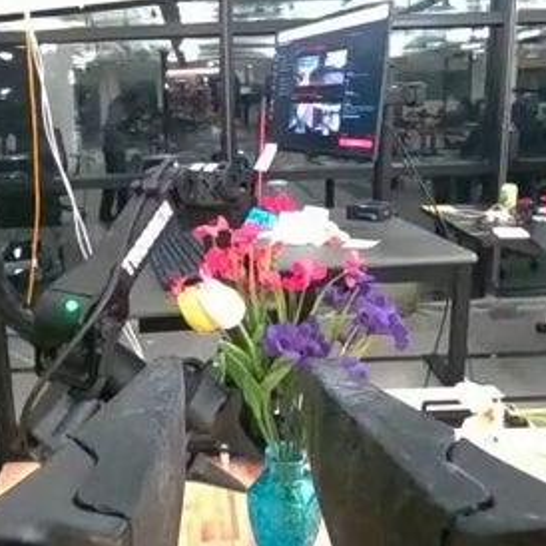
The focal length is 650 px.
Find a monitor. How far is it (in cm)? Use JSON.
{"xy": [331, 50], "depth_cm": 142.1}
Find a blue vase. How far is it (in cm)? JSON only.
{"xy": [283, 491], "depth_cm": 65.6}
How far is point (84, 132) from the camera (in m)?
3.528
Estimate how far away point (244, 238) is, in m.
0.629
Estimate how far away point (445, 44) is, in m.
3.441
